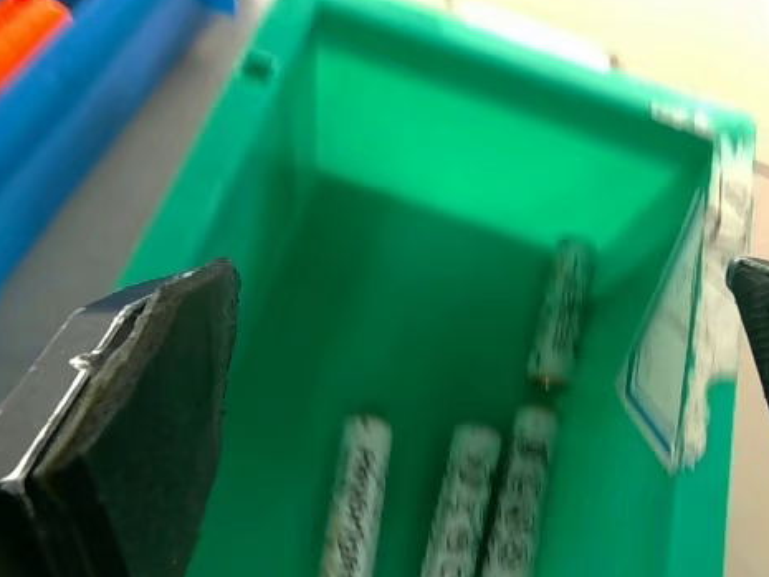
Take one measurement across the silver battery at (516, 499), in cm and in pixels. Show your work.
Physical size: about 1.2 cm
Endpoints: (499, 496), (541, 504)
Size in pixels = sqrt((541 - 499)^2 + (504 - 496)^2) = 43 px
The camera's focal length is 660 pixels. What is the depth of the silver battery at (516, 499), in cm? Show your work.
Distance from the camera = focal length * physical size / size in pixels = 660 * 1.2 / 43 = 18.4 cm
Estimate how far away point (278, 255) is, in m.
0.20
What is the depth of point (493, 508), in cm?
18.0
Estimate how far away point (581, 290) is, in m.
0.21
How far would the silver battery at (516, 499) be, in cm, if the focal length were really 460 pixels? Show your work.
Distance from the camera = focal length * physical size / size in pixels = 460 * 1.2 / 43 = 12.8 cm
